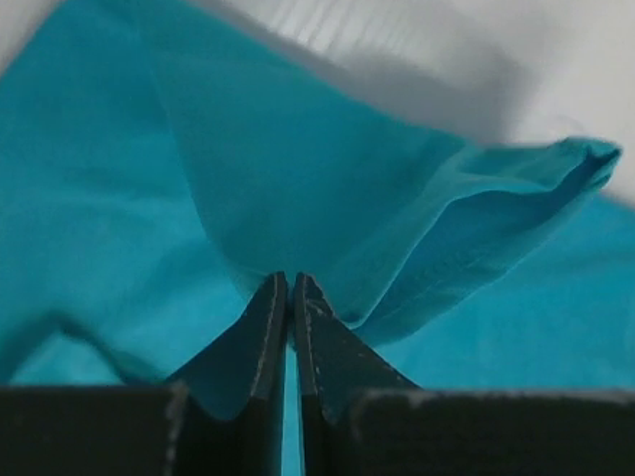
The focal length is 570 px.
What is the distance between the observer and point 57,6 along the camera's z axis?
0.176 metres

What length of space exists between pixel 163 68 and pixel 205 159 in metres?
0.034

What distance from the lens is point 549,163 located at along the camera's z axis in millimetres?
217

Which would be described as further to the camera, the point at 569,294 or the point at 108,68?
the point at 569,294

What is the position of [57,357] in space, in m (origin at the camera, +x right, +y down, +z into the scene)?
(-0.111, 0.051, 0.238)

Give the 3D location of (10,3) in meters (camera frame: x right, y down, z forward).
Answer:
(-0.098, -0.075, 0.173)

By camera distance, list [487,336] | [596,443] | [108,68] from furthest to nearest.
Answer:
[487,336], [108,68], [596,443]

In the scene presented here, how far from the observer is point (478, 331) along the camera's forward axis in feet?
0.903

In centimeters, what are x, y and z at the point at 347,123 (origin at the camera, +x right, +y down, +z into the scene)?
(1.1, -4.2, 20.9)

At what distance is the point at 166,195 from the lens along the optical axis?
218 millimetres

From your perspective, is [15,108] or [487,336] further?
[487,336]

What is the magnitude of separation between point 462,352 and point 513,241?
7.8cm

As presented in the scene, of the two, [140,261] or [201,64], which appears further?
[140,261]

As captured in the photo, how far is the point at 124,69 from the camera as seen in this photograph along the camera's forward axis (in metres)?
0.190

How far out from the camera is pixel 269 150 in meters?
0.203

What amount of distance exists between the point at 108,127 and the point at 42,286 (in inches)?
2.96

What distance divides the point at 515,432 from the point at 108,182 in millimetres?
202

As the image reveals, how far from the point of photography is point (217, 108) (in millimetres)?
195

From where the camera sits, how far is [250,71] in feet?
0.637

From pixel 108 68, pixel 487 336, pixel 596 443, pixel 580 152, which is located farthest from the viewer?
pixel 487 336

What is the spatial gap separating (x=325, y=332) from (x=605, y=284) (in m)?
0.226

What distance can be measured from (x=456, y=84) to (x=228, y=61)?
88 millimetres

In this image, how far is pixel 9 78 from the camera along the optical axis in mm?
184
